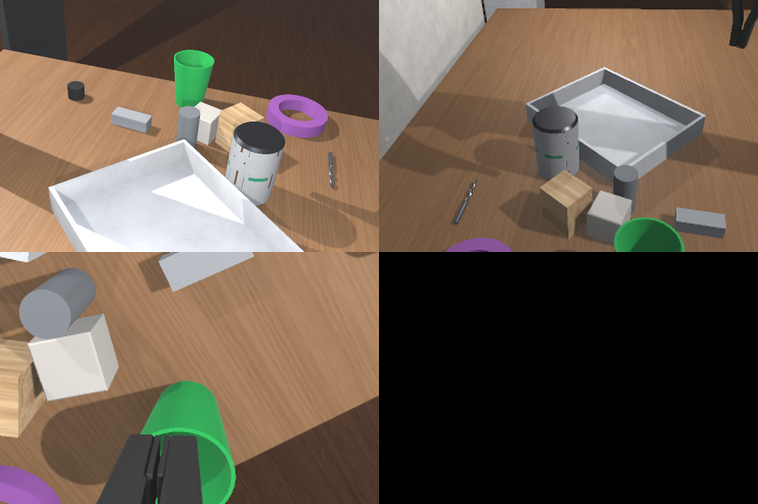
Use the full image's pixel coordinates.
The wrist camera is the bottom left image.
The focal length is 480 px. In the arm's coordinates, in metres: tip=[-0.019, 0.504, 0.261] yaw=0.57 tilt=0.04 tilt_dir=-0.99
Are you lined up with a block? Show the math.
Block: at (206, 257)
Spot straight below the gripper: (197, 254)
Gap right in the picture ≈ 0.006 m
Gap up in the picture ≈ -0.002 m
Picture right, in the arm's axes = (cos(yaw), sin(yaw)) = (cos(0.57), sin(0.57)) = (0.842, 0.540)
Picture up, in the arm's axes = (-sin(yaw), cos(yaw)) = (-0.540, 0.842)
Move = gap right × picture right + gap up × picture up = 0.006 × (0.842, 0.540) + (-0.002) × (-0.540, 0.842) = (0.006, 0.002) m
Goal = tip + move = (-0.019, 0.504) + (0.006, 0.002) = (-0.013, 0.506) m
Length of the move = √(0.006² + 0.002²) = 0.006 m
Lined up (within 0.02 m)? 0.006 < 0.02, so yes
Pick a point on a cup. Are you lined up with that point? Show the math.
Cup: at (203, 420)
Spot straight below the gripper: (197, 254)
Gap right in the picture ≈ 0.008 m
Gap up in the picture ≈ -0.110 m
Picture right, in the arm's axes = (cos(yaw), sin(yaw)) = (cos(0.57), sin(0.57)) = (0.842, 0.540)
Picture up, in the arm's axes = (-sin(yaw), cos(yaw)) = (-0.540, 0.842)
Move = gap right × picture right + gap up × picture up = 0.008 × (0.842, 0.540) + (-0.110) × (-0.540, 0.842) = (0.066, -0.088) m
Goal = tip + move = (-0.019, 0.504) + (0.066, -0.088) = (0.047, 0.416) m
Length of the move = √(0.066² + (-0.088)²) = 0.110 m
Lined up (within 0.02 m)? 0.110 ≥ 0.02, so no
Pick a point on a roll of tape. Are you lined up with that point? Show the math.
Roll of tape: at (2, 488)
Spot straight below the gripper: (197, 254)
Gap right in the picture ≈ -0.170 m
Gap up in the picture ≈ -0.215 m
Picture right, in the arm's axes = (cos(yaw), sin(yaw)) = (cos(0.57), sin(0.57)) = (0.842, 0.540)
Picture up, in the arm's axes = (-sin(yaw), cos(yaw)) = (-0.540, 0.842)
Move = gap right × picture right + gap up × picture up = -0.170 × (0.842, 0.540) + (-0.215) × (-0.540, 0.842) = (-0.027, -0.273) m
Goal = tip + move = (-0.019, 0.504) + (-0.027, -0.273) = (-0.046, 0.231) m
Length of the move = √((-0.027)² + (-0.273)²) = 0.274 m
Lined up (within 0.02 m)? 0.274 ≥ 0.02, so no
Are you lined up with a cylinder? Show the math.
Cylinder: at (57, 303)
Spot straight below the gripper: (197, 254)
Gap right in the picture ≈ -0.092 m
Gap up in the picture ≈ -0.027 m
Picture right, in the arm's axes = (cos(yaw), sin(yaw)) = (cos(0.57), sin(0.57)) = (0.842, 0.540)
Picture up, in the arm's axes = (-sin(yaw), cos(yaw)) = (-0.540, 0.842)
Move = gap right × picture right + gap up × picture up = -0.092 × (0.842, 0.540) + (-0.027) × (-0.540, 0.842) = (-0.063, -0.072) m
Goal = tip + move = (-0.019, 0.504) + (-0.063, -0.072) = (-0.082, 0.432) m
Length of the move = √((-0.063)² + (-0.072)²) = 0.096 m
Lined up (within 0.02 m)? 0.096 ≥ 0.02, so no
